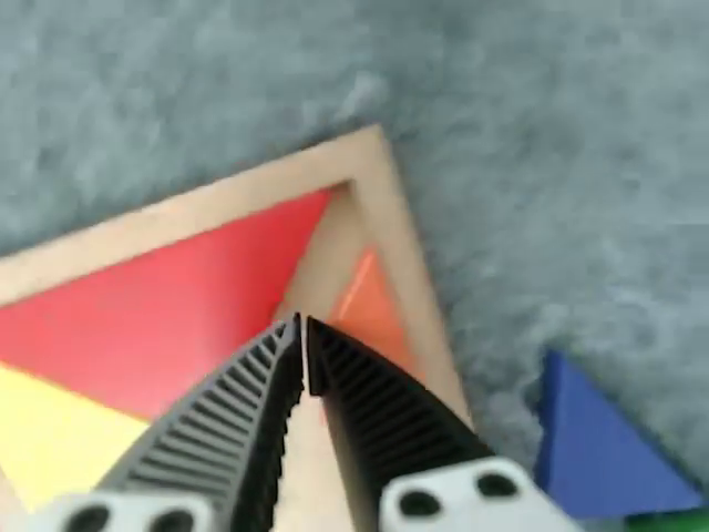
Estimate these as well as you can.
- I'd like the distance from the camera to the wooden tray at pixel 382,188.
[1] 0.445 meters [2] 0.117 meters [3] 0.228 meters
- [2] 0.117 meters
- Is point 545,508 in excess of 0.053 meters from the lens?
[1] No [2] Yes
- [2] Yes
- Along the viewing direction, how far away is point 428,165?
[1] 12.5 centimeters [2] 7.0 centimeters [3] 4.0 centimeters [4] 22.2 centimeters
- [1] 12.5 centimeters
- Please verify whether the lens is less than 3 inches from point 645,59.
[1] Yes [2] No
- [2] No
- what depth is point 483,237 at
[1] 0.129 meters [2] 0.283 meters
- [1] 0.129 meters
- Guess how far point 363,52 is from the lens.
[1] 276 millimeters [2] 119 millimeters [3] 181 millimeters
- [2] 119 millimeters
